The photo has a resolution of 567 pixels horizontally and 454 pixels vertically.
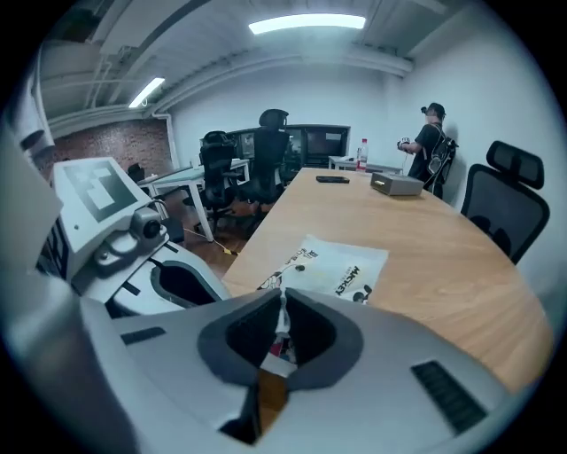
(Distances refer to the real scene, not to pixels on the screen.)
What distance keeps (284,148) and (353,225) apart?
1.166 meters

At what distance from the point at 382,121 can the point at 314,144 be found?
55.92 inches

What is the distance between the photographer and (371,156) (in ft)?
7.002

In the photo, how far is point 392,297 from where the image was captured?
0.128 meters

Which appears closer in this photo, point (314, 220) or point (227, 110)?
point (314, 220)

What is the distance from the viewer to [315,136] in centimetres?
248.0

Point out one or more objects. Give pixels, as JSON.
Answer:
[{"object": "person", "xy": [430, 134]}, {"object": "pack", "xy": [341, 262]}]

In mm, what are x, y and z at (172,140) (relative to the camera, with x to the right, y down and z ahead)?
(-3212, -2448, 2818)

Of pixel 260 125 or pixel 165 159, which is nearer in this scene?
pixel 260 125

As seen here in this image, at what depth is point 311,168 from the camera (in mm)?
915

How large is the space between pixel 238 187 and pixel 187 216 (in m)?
1.466

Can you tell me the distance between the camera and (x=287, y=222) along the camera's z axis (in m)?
0.294

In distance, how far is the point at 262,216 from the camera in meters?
1.647

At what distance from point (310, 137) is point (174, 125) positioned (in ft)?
12.576

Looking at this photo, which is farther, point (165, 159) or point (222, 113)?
point (165, 159)

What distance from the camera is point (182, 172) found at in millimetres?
1345

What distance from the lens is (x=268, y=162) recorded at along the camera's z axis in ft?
3.717

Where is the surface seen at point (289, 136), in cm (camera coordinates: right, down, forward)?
(5.6, -83.7, 112.3)
